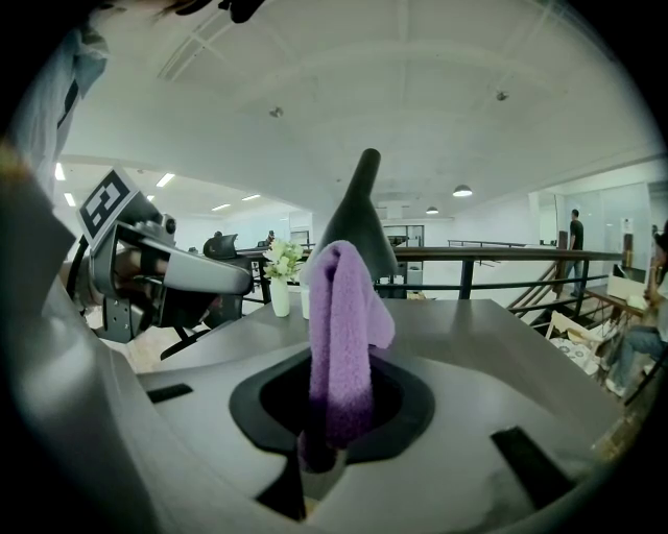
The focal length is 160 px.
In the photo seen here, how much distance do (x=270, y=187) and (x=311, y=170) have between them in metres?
1.23

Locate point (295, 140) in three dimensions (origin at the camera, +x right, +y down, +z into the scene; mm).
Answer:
(-818, -2522, 2656)

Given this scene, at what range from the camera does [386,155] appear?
11.238 ft

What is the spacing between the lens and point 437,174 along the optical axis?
12.728ft

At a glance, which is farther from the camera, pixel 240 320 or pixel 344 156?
pixel 344 156

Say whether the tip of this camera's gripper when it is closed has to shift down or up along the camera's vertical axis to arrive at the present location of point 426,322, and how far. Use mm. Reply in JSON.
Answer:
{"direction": "down", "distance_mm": 173}

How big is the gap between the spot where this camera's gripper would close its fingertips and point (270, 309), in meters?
0.72

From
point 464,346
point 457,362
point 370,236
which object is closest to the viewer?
point 370,236

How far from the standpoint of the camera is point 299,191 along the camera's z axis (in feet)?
12.51

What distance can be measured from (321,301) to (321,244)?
14.5 cm

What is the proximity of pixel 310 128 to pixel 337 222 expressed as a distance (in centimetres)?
338.0

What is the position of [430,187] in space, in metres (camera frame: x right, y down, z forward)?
(3.253, -2.665, 4.638)

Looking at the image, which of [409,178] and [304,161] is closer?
[304,161]

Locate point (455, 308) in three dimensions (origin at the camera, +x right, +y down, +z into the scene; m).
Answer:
(0.560, 0.207, 0.621)

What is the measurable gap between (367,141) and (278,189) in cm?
227.4

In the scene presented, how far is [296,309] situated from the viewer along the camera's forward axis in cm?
73.1

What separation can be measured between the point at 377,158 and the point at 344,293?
0.32m

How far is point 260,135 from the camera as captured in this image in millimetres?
2045

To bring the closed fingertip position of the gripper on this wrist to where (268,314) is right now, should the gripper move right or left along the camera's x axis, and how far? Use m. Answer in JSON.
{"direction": "left", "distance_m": 0.303}

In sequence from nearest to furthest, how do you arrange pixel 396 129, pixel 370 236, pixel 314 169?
pixel 370 236, pixel 396 129, pixel 314 169

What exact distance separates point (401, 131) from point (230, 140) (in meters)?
3.19

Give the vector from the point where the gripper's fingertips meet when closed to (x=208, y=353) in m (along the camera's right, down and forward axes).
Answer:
(-0.391, 0.224, 0.264)

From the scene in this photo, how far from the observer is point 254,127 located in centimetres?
186.3

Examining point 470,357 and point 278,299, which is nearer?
point 470,357

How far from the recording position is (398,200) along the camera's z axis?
565.9 centimetres

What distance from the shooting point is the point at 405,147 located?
9.994ft

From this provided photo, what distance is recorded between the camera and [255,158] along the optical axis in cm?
229.9
